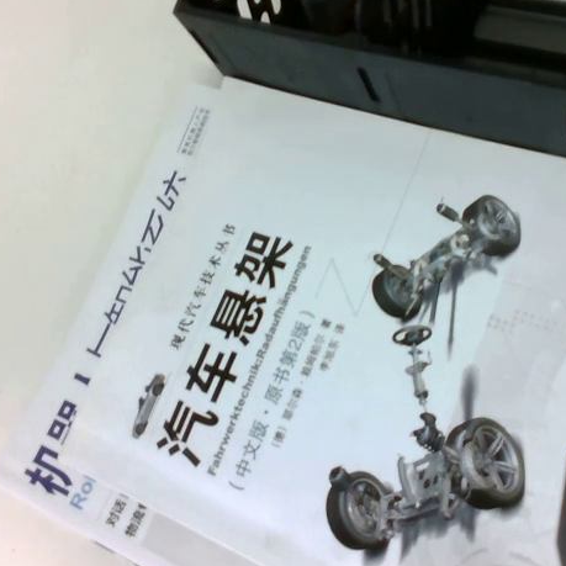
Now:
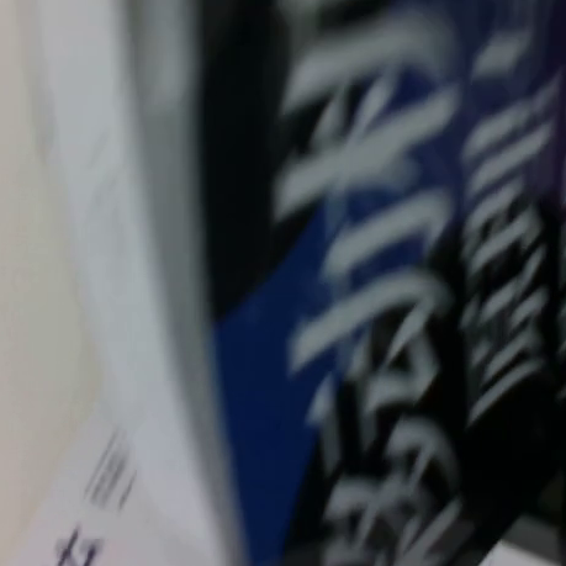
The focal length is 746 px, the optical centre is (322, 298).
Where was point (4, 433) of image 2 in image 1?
[118, 143]
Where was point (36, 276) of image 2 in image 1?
[125, 38]
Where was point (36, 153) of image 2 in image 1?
out of view
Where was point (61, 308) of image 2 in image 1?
[145, 57]
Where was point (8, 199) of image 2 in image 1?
out of view
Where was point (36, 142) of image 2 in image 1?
out of view
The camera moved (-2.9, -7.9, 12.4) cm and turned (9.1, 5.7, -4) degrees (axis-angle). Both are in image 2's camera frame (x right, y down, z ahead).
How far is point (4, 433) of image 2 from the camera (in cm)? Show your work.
In image 1: (118, 143)
Lens distortion: small
Corrected for the turn = (118, 143) rotated by (-9.1, -5.7, 4) degrees = (49, 244)
Parallax in y = 244 - 433 = -189 px
Pixels from centre = 244 - 298 = -54 px
Depth = (focal length * move down - pixels from centre * move ahead) / parallax = (746 * (-7.9) - (-54) * 12.4) / (-189) = (-5893.4 - (-669.6)) / (-189) = -5223.8 / (-189) = 27.6 cm
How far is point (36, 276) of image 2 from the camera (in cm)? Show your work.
In image 1: (125, 38)
Lens distortion: small
Corrected for the turn = (125, 38) rotated by (-9.1, -5.7, 4) degrees = (68, 144)
Parallax in y = 144 - 276 = -132 px
Pixels from centre = 144 - 298 = -154 px
Depth = (focal length * move down - pixels from centre * move ahead) / parallax = (746 * (-7.9) - (-154) * 12.4) / (-132) = (-5893.4 - (-1909.6)) / (-132) = -3983.8 / (-132) = 30.2 cm
